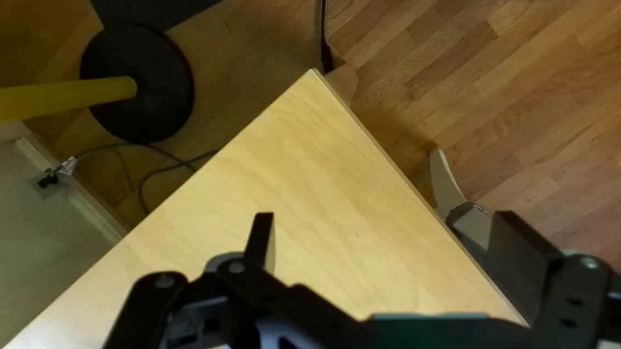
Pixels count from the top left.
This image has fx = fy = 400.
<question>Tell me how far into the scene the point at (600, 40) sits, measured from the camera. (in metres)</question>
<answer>The point at (600, 40) sits about 1.071m away.</answer>
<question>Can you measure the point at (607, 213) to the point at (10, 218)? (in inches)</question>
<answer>My estimate is 67.8in.</answer>
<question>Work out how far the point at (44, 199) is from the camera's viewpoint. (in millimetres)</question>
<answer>The depth is 1256mm.</answer>
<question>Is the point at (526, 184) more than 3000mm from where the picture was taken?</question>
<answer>No.</answer>
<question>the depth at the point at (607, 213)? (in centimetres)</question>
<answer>Roughly 119.7cm from the viewpoint.</answer>
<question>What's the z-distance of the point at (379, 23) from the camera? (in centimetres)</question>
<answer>The point at (379, 23) sits about 113.7cm away.</answer>
